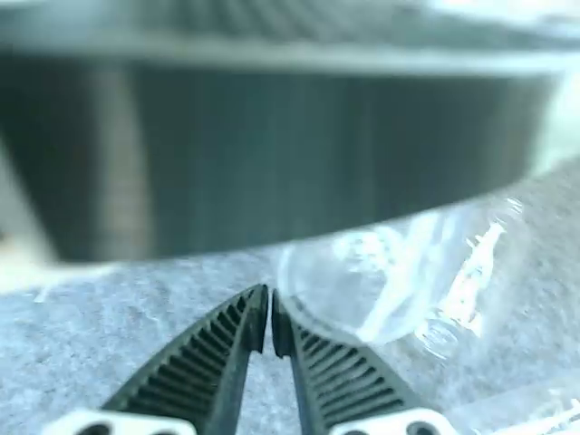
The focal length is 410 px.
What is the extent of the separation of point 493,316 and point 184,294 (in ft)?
0.582

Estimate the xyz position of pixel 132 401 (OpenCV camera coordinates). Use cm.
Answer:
(-3.2, 3.5, 7.9)

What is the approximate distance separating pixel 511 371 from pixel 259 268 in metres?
0.149

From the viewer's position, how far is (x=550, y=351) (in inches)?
9.25

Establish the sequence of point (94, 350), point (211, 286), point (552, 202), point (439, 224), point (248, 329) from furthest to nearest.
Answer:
point (552, 202) → point (439, 224) → point (211, 286) → point (94, 350) → point (248, 329)

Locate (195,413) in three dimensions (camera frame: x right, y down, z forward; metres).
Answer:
(-0.021, 0.038, 0.080)

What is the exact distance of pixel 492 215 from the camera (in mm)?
288

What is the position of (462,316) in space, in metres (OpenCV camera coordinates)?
(0.094, 0.057, 0.238)

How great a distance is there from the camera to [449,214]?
0.923ft

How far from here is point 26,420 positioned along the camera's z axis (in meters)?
0.173

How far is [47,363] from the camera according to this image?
0.612 feet

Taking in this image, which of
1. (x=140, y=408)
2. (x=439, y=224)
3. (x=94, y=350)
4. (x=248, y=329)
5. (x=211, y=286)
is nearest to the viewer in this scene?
(x=140, y=408)

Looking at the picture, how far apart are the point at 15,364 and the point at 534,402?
25.6 centimetres

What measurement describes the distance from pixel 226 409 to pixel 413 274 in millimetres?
170

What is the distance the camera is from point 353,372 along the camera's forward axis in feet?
0.295

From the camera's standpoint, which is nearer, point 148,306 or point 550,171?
point 148,306

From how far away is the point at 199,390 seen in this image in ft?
0.283

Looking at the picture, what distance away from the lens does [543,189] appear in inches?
12.29

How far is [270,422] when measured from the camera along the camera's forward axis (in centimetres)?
18.9

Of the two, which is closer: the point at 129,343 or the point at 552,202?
the point at 129,343

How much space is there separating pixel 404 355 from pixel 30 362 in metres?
0.182

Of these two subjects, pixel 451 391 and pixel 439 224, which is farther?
pixel 439 224
